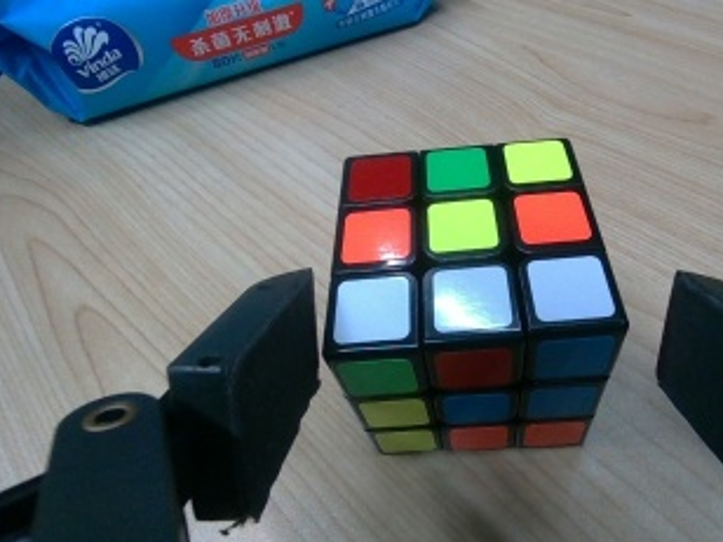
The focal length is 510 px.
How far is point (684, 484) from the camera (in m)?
0.12
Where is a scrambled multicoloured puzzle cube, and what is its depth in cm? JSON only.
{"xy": [477, 324], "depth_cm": 8.1}
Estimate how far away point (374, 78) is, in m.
0.25
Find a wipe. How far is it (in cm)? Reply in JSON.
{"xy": [102, 55], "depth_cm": 21.8}
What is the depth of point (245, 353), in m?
0.07
